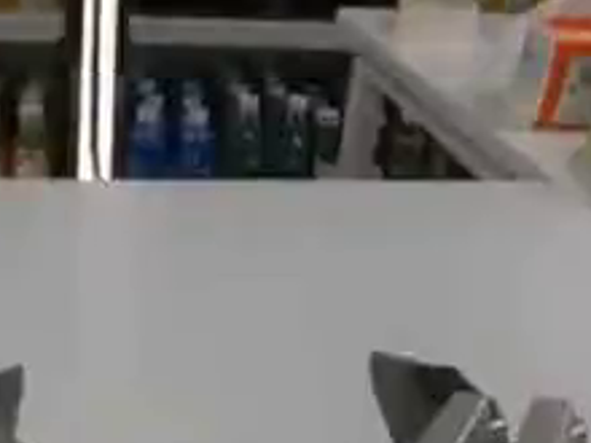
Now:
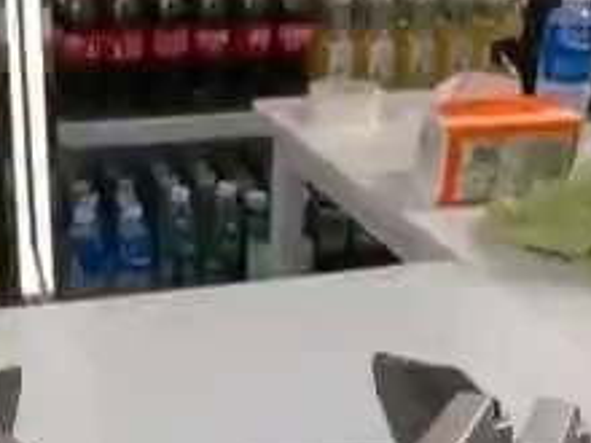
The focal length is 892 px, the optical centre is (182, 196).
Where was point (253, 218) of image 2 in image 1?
[323, 135]
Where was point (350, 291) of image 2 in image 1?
[426, 207]
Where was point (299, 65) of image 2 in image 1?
out of view
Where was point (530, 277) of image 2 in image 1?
out of view
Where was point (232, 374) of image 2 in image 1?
[300, 272]
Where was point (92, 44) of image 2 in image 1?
out of view
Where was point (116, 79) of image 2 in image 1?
out of view
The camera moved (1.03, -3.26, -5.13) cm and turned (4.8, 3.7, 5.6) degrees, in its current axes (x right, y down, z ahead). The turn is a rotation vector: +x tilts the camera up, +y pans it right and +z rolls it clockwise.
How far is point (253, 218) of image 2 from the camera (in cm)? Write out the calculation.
Same point in image 1: (323, 135)
Lens distortion: small
Without the rotation = (323, 135) rotated by (-4.8, -3.7, -5.6) degrees = (261, 199)
Disparity in y = 199 - 218 = -19 px
Pixels from centre = 199 - 196 = 3 px
Depth = (focal length × move down - pixels from centre × move ahead) / disparity = (892 × (-3.26) - 3 × (-5.13)) / (-19) = (-2907.92 - (-15.39)) / (-19) = -2892.53 / (-19) = 152.2 cm
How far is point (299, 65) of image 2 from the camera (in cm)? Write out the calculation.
Same point in image 1: out of view, so can't triangulate
Estimated depth ≈ 150.0 cm
